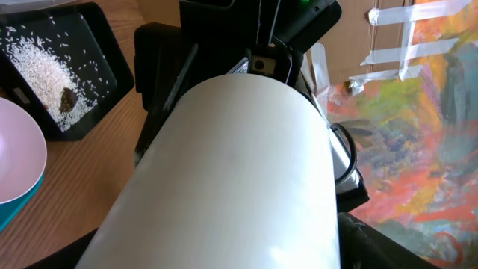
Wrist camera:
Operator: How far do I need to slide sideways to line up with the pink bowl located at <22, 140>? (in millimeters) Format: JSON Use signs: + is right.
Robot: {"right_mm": -278}
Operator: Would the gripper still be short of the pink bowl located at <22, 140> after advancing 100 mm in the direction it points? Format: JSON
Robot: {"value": true}
